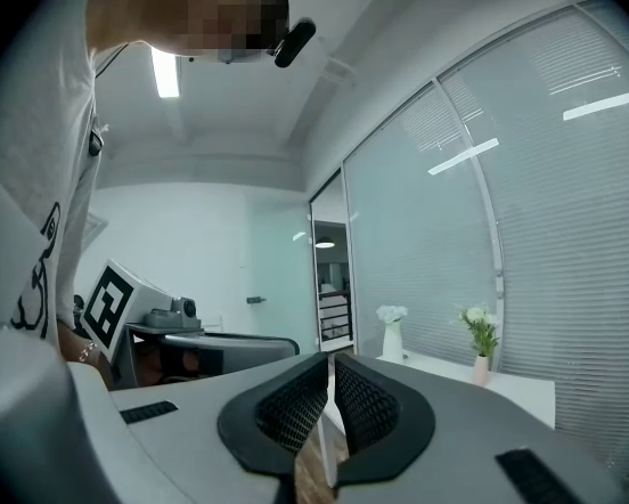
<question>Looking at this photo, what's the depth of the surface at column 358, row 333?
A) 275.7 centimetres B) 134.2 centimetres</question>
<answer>B</answer>
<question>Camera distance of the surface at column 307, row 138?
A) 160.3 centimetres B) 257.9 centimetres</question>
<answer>B</answer>
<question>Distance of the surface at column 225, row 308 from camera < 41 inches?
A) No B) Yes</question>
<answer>A</answer>
